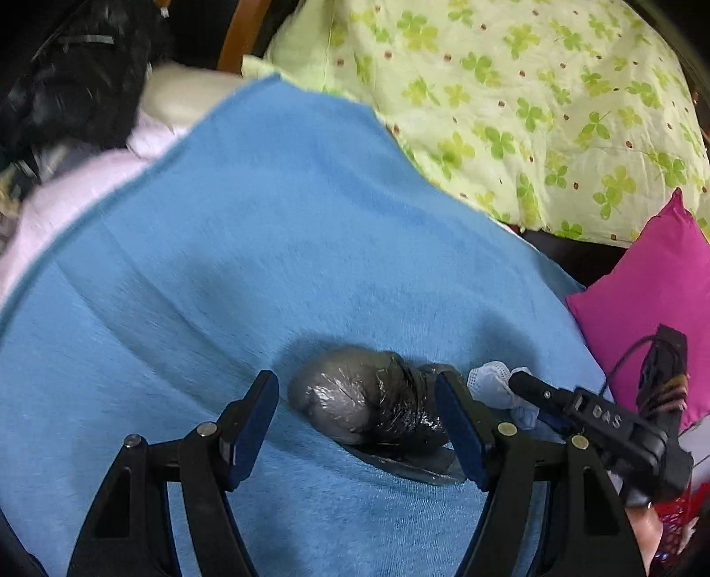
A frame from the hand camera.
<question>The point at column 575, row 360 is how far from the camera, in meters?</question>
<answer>0.293 meters</answer>
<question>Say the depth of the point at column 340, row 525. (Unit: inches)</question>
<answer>4.3 inches</answer>
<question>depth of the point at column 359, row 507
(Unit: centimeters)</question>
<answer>12.0 centimeters</answer>
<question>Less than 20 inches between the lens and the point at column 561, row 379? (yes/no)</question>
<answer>yes</answer>
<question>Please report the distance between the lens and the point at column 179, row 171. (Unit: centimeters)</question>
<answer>23.7 centimeters</answer>
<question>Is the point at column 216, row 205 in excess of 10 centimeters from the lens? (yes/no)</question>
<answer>yes</answer>
